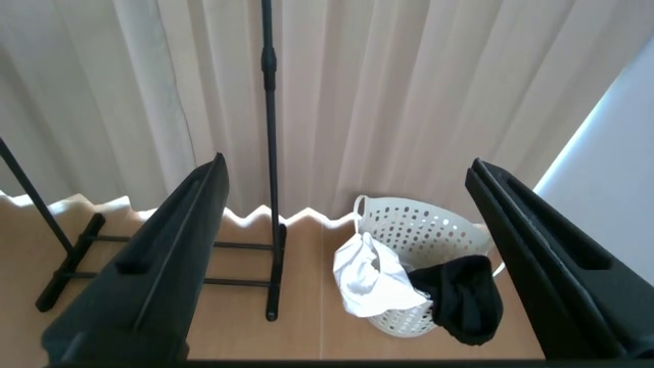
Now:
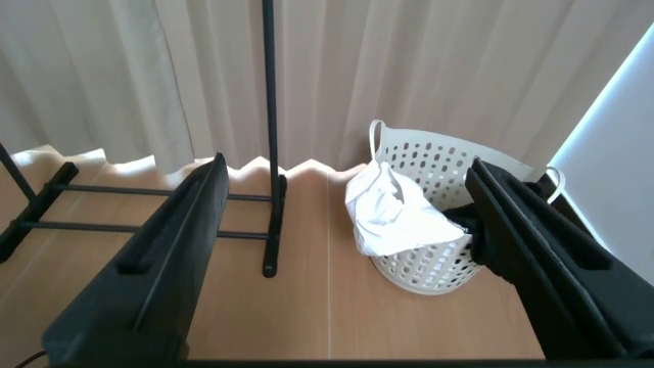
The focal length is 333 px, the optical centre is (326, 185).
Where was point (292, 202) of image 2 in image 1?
[291, 251]
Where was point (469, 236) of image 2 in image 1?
[430, 302]
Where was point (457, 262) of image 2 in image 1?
[424, 317]
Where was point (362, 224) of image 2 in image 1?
[345, 292]
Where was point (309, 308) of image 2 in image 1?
[304, 349]
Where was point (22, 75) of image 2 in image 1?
[63, 147]
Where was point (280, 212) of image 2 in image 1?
[280, 260]
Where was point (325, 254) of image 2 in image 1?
[319, 299]
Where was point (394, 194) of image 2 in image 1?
[373, 262]
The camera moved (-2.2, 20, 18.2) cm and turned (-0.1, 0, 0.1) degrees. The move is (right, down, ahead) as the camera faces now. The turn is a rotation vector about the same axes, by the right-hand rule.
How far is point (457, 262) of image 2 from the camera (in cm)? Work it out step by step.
Match in image 1: (424, 317)
Lens distortion: small
With the camera's turn undone = (424, 317) rotated by (0.1, 0, -0.1) degrees = (424, 316)
Shift in y = 316 - 262 = 54 px
Pixels from centre = 316 - 185 = 131 px
Depth = (focal length · move down - pixels from centre · move ahead) / shift = (333 · 20 - 131 · 18.2) / 54 = (6660 - 2384.2) / 54 = 4275.8 / 54 = 79.2 cm
